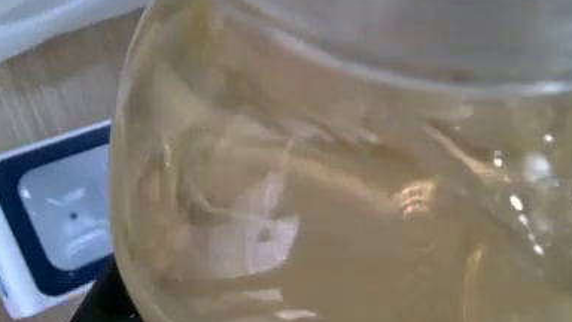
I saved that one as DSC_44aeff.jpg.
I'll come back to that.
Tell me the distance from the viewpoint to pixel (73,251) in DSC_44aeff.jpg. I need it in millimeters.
280

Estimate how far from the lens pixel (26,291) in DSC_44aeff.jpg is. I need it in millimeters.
267

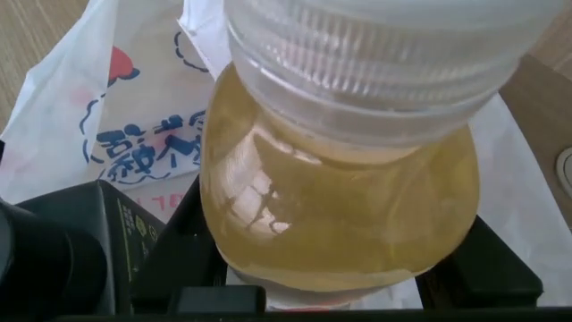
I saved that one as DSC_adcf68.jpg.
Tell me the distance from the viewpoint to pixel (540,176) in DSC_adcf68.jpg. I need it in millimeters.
205

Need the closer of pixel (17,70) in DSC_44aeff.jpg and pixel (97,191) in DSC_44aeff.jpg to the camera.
pixel (97,191) in DSC_44aeff.jpg

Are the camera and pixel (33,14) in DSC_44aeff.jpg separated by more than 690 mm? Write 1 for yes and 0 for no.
0

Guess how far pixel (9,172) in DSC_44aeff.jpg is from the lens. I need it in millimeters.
275

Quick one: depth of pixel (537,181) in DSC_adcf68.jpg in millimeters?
203

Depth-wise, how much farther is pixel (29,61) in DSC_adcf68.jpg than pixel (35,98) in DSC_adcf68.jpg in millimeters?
80

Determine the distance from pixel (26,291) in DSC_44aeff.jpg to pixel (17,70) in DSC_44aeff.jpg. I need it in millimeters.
161

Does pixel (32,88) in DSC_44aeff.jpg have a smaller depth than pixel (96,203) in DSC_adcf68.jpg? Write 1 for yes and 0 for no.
0

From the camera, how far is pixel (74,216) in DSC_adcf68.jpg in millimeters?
109

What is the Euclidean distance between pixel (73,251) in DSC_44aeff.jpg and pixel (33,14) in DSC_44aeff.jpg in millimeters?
146

